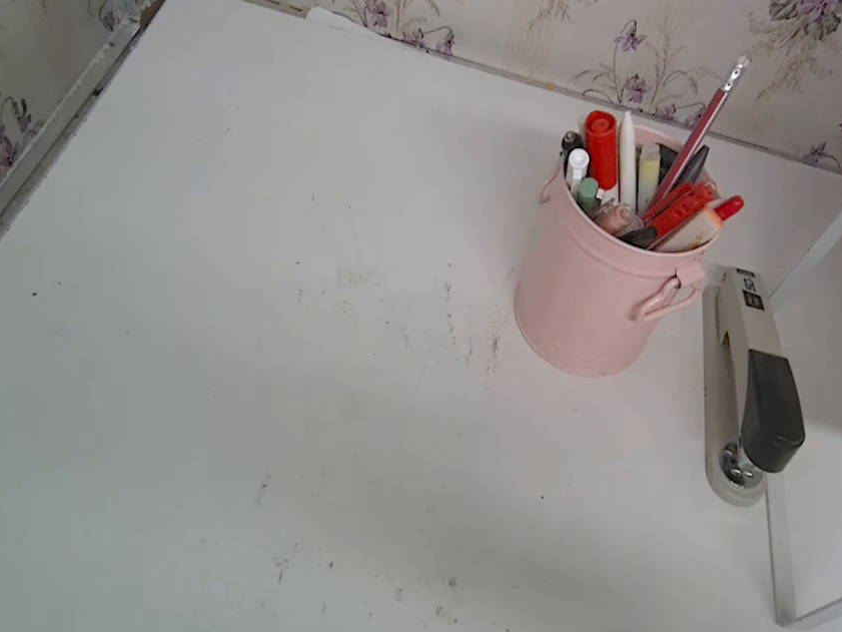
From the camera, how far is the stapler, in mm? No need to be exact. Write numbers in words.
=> three hundred seventy-two millimetres
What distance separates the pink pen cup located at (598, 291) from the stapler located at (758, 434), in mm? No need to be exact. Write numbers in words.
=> one hundred fifteen millimetres
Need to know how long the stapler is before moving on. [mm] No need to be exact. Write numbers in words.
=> one hundred forty-two millimetres
